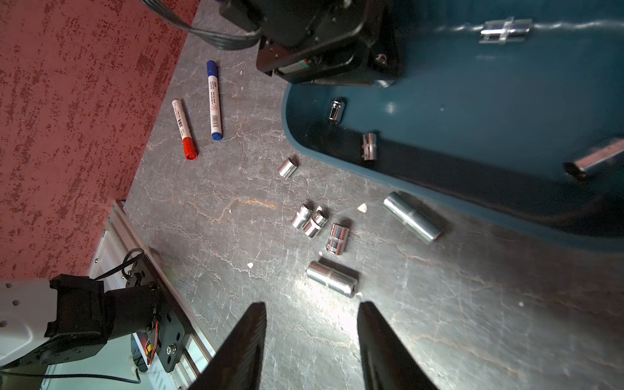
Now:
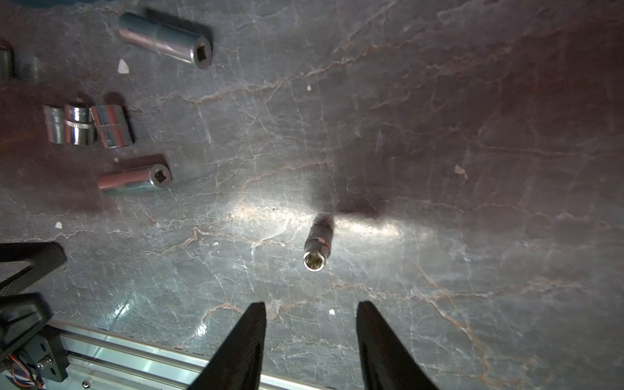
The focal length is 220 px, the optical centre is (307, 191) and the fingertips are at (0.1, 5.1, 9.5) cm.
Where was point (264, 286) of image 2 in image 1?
out of view
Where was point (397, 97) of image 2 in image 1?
out of view
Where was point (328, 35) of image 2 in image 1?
[556, 278]
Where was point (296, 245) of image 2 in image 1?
out of view
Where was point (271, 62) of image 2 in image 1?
[490, 267]
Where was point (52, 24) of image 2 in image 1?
[331, 166]
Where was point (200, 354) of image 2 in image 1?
out of view
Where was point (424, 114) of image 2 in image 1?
out of view
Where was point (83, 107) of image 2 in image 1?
[324, 217]
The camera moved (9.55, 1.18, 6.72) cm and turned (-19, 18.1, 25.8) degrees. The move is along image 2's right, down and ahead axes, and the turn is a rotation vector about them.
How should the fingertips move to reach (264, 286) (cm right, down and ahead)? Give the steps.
Match in image 1: out of view, so can't triangulate
Estimated depth ≈ 17.3 cm
Right of the camera ≈ -3.4 cm
Down from the camera ≈ 7.0 cm
From the fingertips = (right, down, depth) − fingertips = (-3.4, 7.0, 17.3) − (0.1, 5.1, 9.5) = (-3.5, 1.9, 7.8) cm
Would closing now pinch that exact spot? no
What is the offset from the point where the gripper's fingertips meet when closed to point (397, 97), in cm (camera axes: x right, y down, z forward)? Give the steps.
Match in image 1: out of view, so can't triangulate
Estimated depth ≈ 11.9 cm
Right of the camera ≈ 4.9 cm
Down from the camera ≈ -4.7 cm
From the fingertips = (right, down, depth) − fingertips = (4.9, -4.7, 11.9) − (0.1, 5.1, 9.5) = (4.8, -9.8, 2.4) cm
Would closing now pinch that exact spot? no
